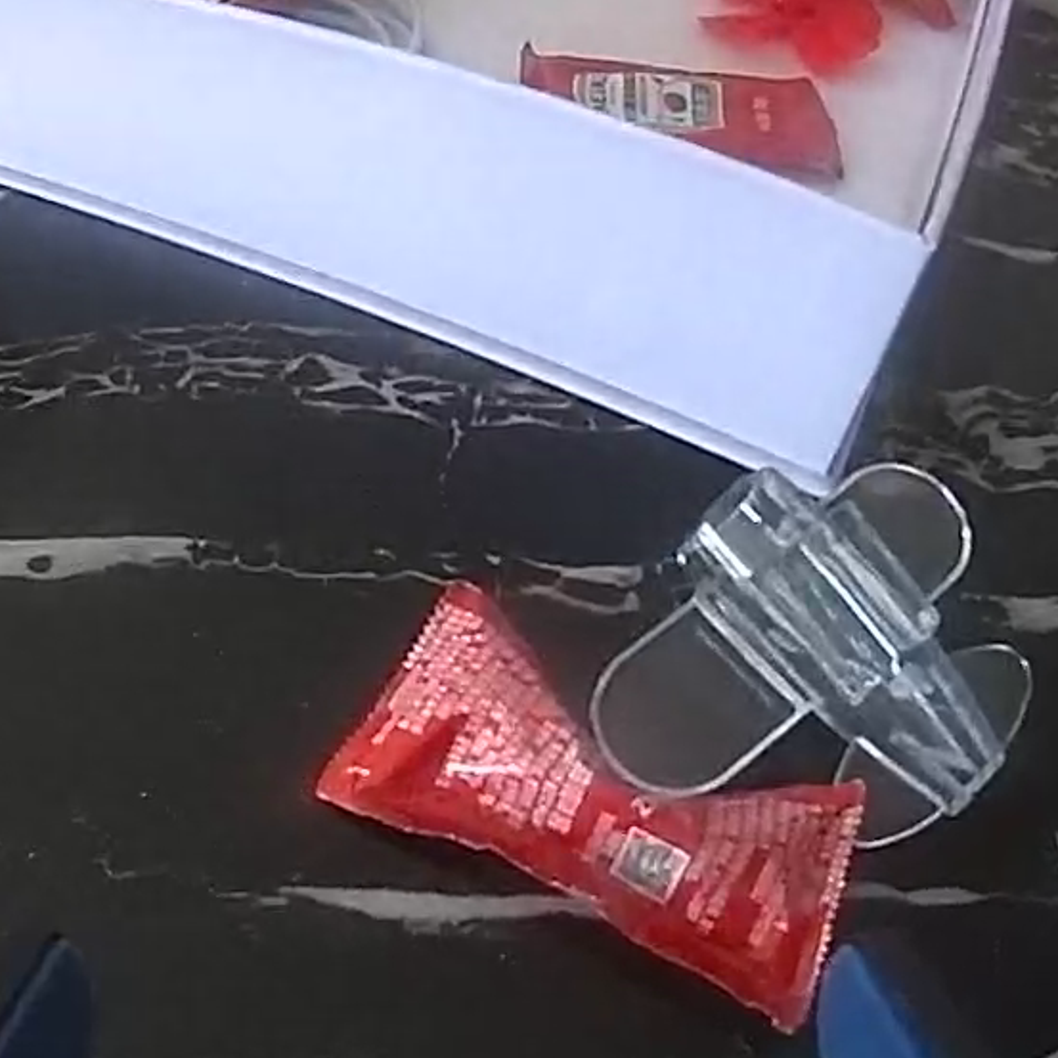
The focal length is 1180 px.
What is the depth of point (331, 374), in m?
0.208
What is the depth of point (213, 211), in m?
0.215
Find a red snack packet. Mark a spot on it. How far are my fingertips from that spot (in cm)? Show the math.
Where the fingertips would meet: at (458, 919), depth ≈ 13.1 cm
Red snack packet: at (462, 752), depth ≈ 16.1 cm
Ahead = object depth - fingertip depth = 16.1 - 13.1 = 3.0 cm
Right of the fingertips ≈ 0.0 cm
Down from the fingertips ≈ -1.6 cm
Straight-line distance = sqrt(ahead^2 + right^2 + down^2) = sqrt(3.0^2 + 0.0^2 + (-1.6)^2) = 3.4 cm
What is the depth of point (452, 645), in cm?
16.9
